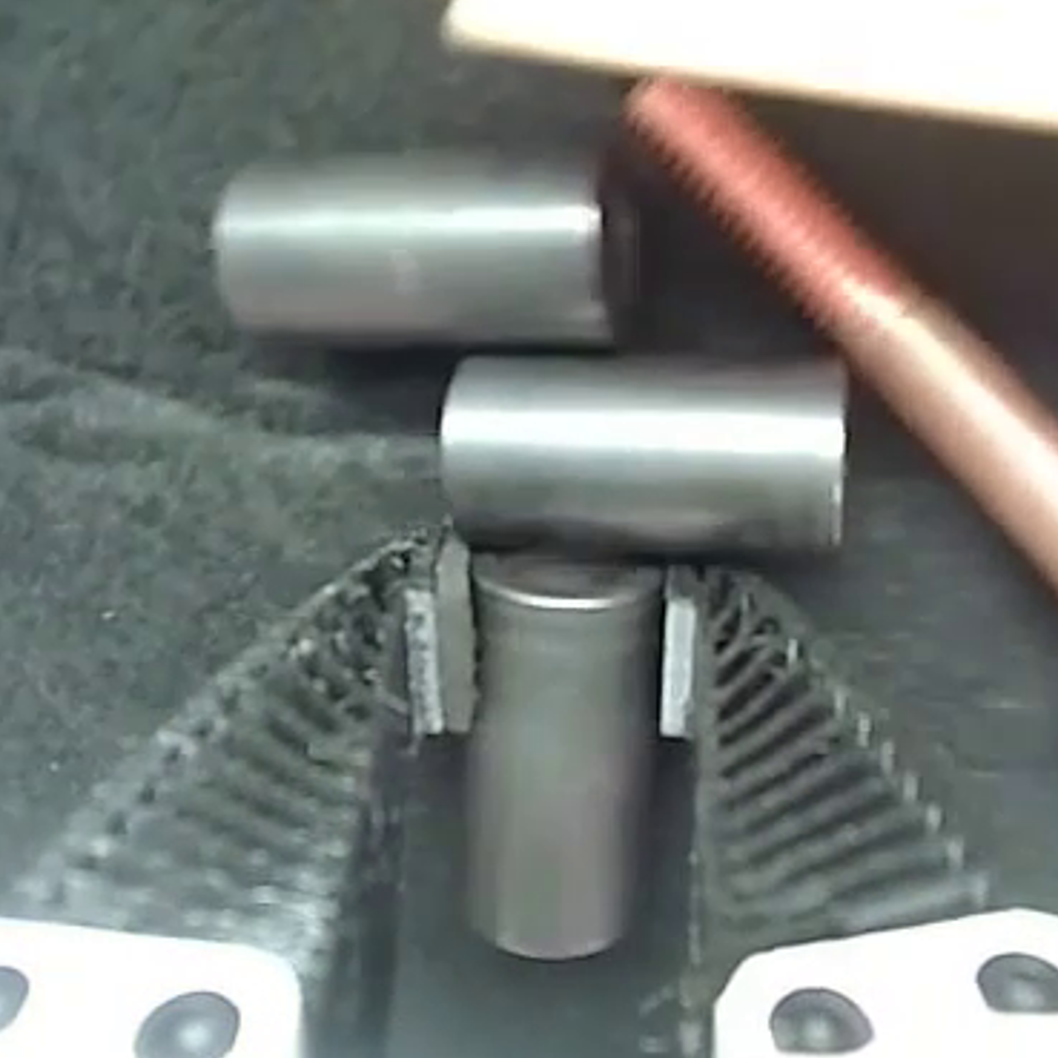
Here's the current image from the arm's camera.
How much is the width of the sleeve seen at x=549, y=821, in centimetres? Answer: about 1.7 centimetres
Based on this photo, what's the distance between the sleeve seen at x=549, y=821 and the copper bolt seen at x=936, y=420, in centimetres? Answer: about 5.1 centimetres
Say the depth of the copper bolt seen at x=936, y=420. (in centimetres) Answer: about 12.0 centimetres
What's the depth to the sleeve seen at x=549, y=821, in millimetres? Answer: about 121 millimetres
